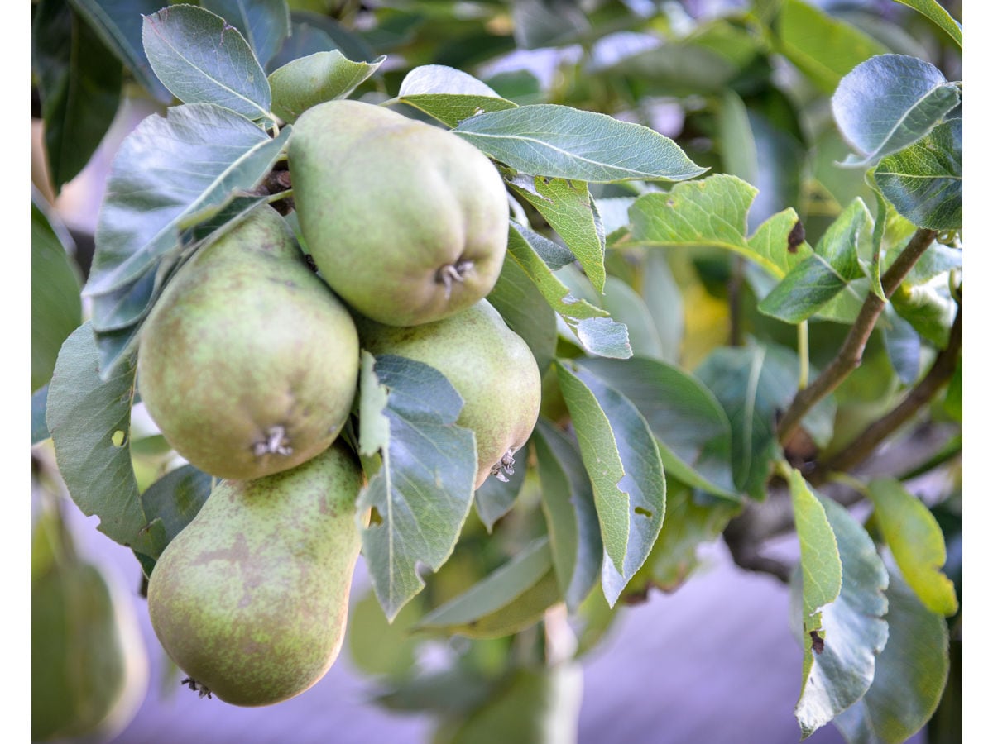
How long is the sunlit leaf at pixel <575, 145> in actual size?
The longest visible dimension of the sunlit leaf at pixel <575, 145> is 8.5 cm.
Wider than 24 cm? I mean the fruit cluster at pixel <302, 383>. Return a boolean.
false
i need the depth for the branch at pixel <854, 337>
The branch at pixel <854, 337> sits 58.1 cm from the camera.
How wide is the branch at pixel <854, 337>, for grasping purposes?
The physical width of the branch at pixel <854, 337> comes out to 0.8 cm.
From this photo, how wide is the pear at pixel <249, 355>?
Edge to edge, the pear at pixel <249, 355> spans 6.4 cm.
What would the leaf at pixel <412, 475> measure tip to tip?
The longest measurement of the leaf at pixel <412, 475> is around 7.9 cm.
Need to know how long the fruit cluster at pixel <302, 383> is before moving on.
The estimated length of the fruit cluster at pixel <302, 383> is 18.4 cm.
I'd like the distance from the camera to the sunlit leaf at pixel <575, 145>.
The range from the camera to the sunlit leaf at pixel <575, 145> is 46.9 cm.
